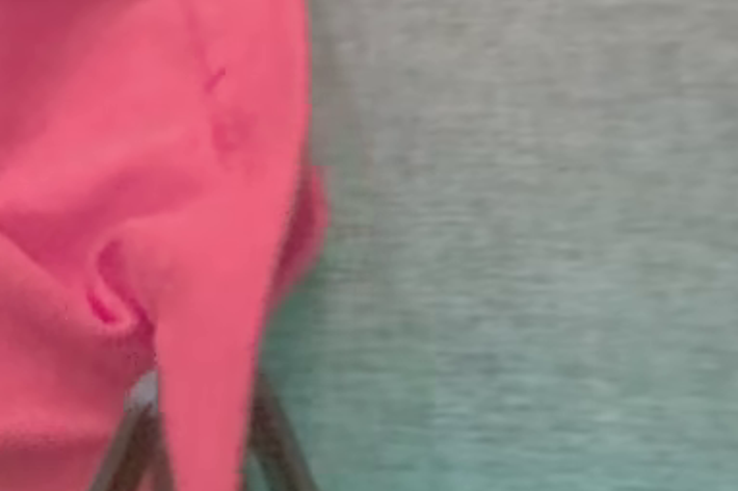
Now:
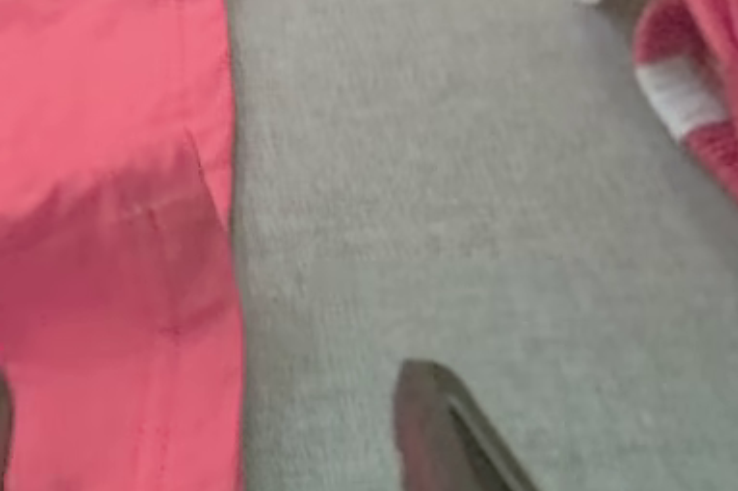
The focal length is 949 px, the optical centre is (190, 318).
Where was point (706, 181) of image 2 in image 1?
out of view
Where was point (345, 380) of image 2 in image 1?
out of view
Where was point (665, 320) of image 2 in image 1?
out of view
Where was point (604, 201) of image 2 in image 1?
out of view
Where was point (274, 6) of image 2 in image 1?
out of view
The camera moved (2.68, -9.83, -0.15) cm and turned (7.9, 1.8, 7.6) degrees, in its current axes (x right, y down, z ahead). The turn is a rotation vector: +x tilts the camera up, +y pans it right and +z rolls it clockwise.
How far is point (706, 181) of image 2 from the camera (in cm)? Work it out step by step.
Match in image 1: out of view, so can't triangulate
Estimated depth ~ 19.5 cm
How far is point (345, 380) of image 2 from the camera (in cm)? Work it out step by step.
Match in image 1: out of view, so can't triangulate
Estimated depth ~ 17.6 cm
